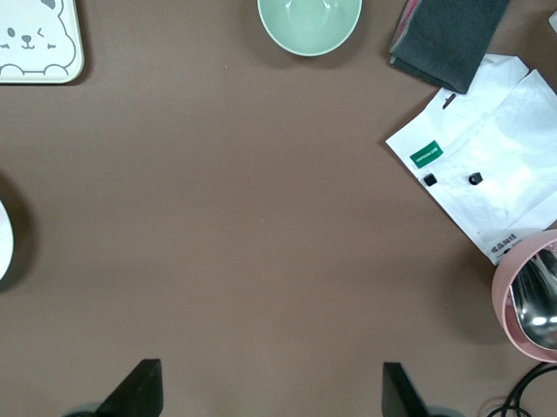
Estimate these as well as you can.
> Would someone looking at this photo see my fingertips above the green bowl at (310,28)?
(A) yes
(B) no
B
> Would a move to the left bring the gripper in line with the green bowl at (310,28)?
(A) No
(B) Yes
A
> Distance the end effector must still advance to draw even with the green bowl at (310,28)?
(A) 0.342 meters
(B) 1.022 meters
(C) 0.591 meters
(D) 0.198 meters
A
